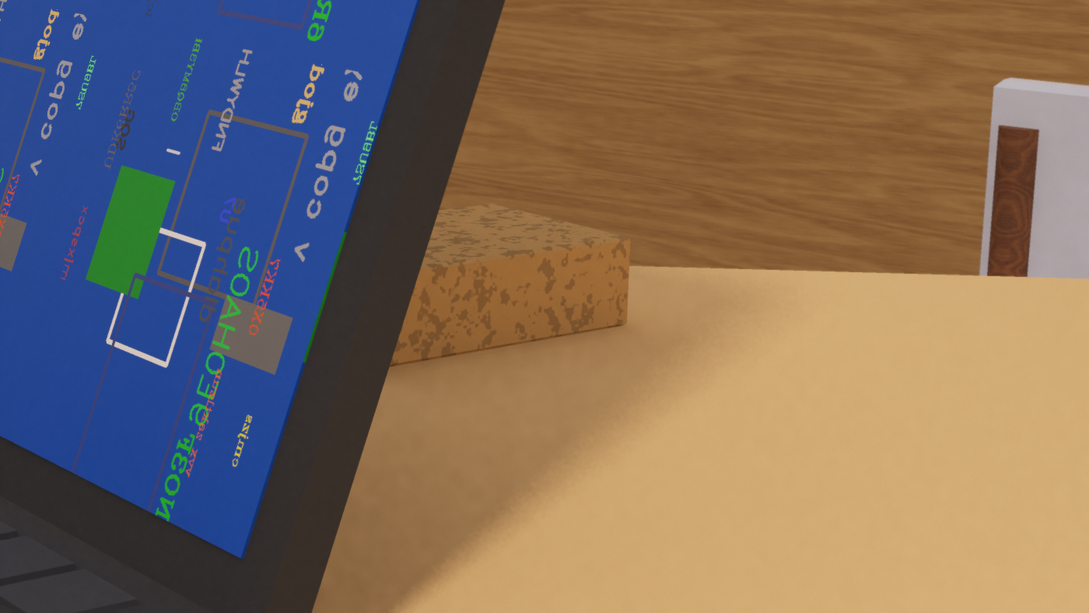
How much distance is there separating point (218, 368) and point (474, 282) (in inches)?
7.60

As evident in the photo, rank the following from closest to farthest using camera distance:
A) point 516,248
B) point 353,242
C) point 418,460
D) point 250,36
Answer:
point 353,242, point 250,36, point 418,460, point 516,248

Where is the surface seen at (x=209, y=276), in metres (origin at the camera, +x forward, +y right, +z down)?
(0.368, -0.052, -0.005)

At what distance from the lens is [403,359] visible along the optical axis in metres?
0.54

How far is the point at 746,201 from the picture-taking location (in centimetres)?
290.8

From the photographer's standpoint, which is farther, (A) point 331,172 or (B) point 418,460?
(B) point 418,460

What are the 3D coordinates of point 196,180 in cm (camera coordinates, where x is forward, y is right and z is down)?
(37.7, -5.5, -2.0)

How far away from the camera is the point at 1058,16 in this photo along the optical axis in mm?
2655

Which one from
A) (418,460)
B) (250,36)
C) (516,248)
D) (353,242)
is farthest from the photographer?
(516,248)

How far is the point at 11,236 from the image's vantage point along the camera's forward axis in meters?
0.41

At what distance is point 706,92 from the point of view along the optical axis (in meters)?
2.91

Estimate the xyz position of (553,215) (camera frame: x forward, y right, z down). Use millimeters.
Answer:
(3064, 12, -118)

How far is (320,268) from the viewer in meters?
0.35

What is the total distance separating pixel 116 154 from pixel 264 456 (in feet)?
0.25

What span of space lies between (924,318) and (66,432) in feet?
0.92

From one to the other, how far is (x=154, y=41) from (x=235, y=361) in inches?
2.66

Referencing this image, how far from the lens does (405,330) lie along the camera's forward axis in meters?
0.54

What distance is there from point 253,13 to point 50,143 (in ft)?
0.19

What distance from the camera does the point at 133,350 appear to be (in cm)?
37.9

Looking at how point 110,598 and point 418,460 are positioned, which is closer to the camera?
point 110,598

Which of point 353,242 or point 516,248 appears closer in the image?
point 353,242

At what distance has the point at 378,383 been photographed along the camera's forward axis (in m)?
0.34

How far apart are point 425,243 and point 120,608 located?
0.07 metres
